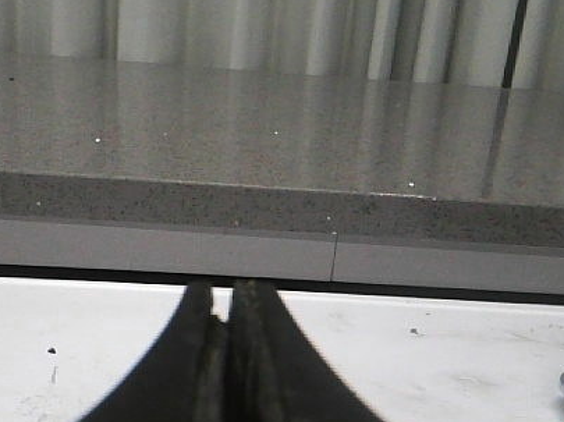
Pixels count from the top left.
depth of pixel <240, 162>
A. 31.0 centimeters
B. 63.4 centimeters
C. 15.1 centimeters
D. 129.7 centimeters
B.

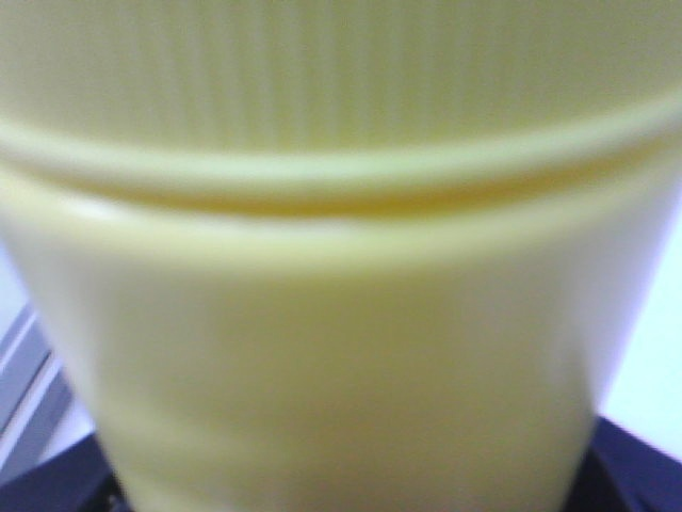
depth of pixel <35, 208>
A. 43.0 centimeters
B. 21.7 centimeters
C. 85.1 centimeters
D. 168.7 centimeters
B.

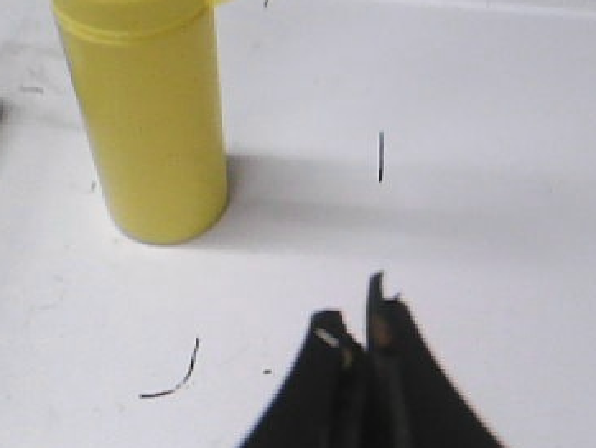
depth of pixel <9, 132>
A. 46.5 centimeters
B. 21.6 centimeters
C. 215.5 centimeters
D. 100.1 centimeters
A.

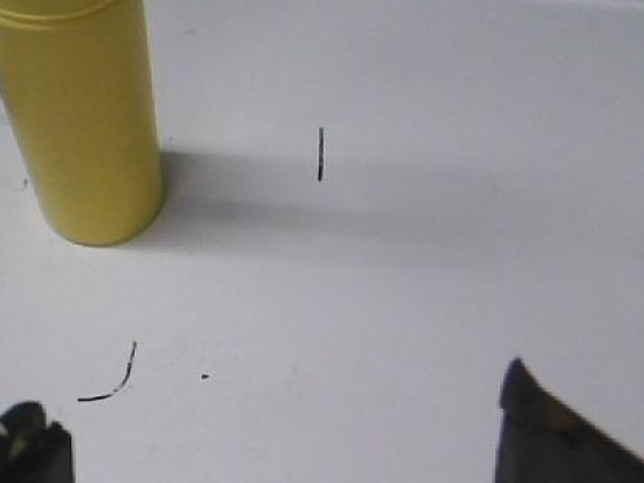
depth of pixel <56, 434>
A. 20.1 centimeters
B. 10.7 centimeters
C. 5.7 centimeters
B.

